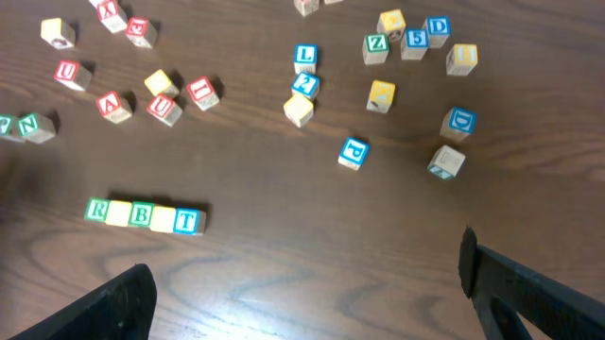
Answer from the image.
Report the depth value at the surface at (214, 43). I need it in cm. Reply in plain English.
Roughly 47.6 cm.

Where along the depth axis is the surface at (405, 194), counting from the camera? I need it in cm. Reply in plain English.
Somewhere near 40.9 cm.

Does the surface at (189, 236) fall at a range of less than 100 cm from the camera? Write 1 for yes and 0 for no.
1

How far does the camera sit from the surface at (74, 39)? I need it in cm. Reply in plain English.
It's about 48.8 cm away.

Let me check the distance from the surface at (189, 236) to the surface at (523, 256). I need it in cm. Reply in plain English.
Approximately 43.1 cm.

